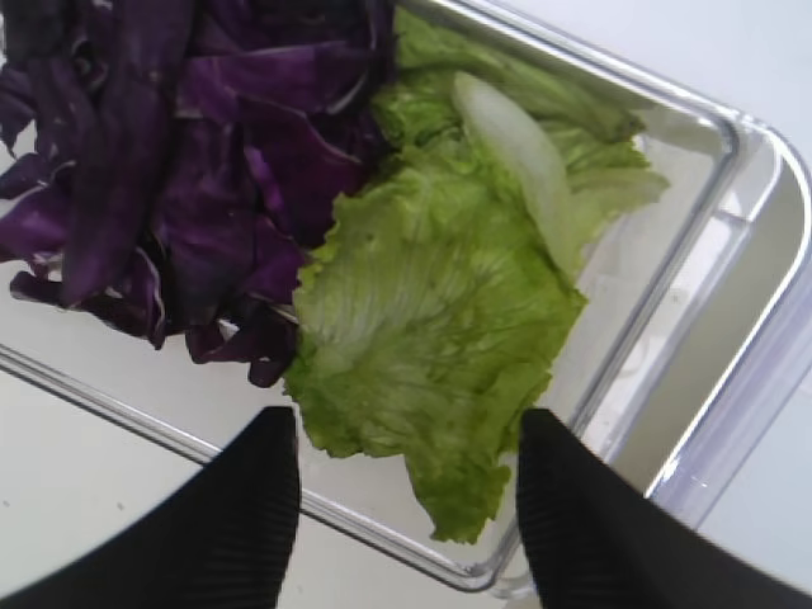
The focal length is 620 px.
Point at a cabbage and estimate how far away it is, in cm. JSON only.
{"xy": [166, 166], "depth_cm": 17.7}
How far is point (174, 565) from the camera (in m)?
0.07
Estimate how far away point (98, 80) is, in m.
0.17
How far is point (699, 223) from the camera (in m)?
0.19
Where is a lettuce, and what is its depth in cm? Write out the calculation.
Pixel: (432, 306)
Edges: (350, 456), (545, 73)
Size in the image = sqrt((545 - 350)^2 + (456 - 73)^2) = 430 px
Actual size ≈ 12.0 cm
Depth = focal length * actual size / size in the image = 620 * 12.0 / 430 = 17.3 cm
